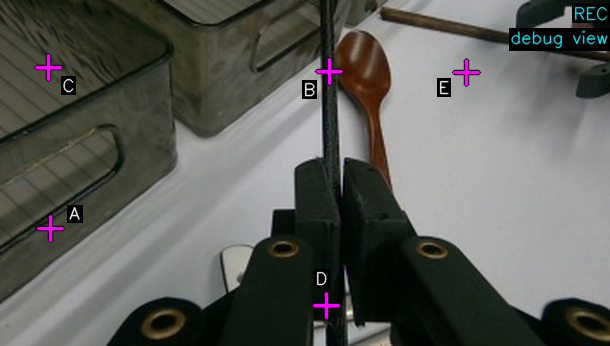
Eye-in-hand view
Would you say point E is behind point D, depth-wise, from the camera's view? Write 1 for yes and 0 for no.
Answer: 1
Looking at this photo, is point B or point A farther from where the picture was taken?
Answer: Point A
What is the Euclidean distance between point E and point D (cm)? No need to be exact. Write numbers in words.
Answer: Twenty-nine centimetres
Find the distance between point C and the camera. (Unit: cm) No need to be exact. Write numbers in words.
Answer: Twenty-two centimetres
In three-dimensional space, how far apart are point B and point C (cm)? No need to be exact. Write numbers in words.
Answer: Nineteen centimetres
